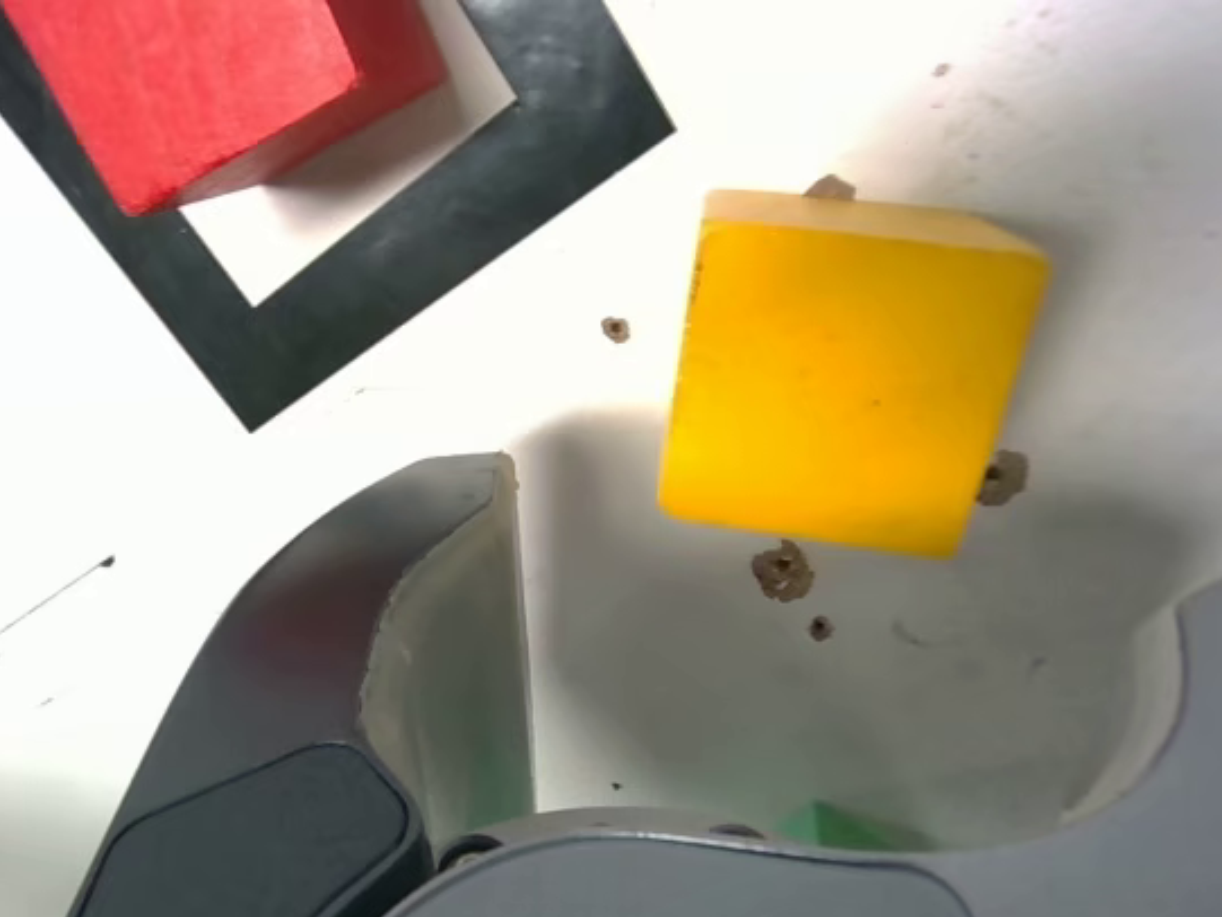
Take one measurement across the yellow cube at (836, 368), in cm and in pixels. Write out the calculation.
Real size ≈ 4.0 cm
Edges: (682, 343), (1008, 396)
Size in pixels = √((1008 - 682)² + (396 - 343)²) = 330 px
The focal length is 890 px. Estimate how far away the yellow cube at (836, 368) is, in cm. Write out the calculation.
Depth = focal length · real size / size in pixels = 890 · 4.0 / 330 = 10.8 cm
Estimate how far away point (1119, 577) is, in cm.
15.4
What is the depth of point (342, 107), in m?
0.116
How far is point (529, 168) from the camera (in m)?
0.144
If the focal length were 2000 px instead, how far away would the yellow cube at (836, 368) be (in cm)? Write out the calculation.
Depth = focal length · real size / size in pixels = 2000 · 4.0 / 330 = 24.2 cm
